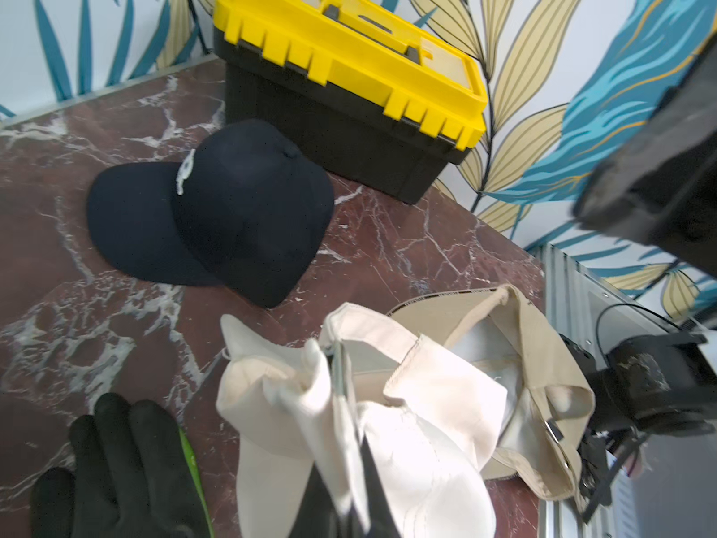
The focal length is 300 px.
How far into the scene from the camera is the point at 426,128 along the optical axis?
1.300ft

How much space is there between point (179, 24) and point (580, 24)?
0.60 metres

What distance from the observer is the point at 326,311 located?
14.01 inches

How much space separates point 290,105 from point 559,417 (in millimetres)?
484

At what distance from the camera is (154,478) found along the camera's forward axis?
207 mm

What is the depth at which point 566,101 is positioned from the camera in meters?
0.48

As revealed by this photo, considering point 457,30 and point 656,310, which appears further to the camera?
point 656,310

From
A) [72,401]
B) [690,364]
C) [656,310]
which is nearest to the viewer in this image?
[72,401]

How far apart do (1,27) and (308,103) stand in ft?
1.08

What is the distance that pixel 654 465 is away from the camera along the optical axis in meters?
0.43

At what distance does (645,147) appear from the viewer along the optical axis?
0.08 metres

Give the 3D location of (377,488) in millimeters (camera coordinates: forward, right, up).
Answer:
(70, 4, -47)

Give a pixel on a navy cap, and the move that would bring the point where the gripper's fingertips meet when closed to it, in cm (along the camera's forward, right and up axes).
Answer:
(230, 209), offset (17.3, -11.2, 10.1)

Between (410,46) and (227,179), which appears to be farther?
(410,46)

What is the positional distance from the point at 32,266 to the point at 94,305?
64 millimetres

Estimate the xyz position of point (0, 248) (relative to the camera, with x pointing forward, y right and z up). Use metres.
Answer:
(0.254, -0.324, 0.017)

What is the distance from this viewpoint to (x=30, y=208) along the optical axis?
0.28m

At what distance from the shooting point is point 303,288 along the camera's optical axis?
0.36m
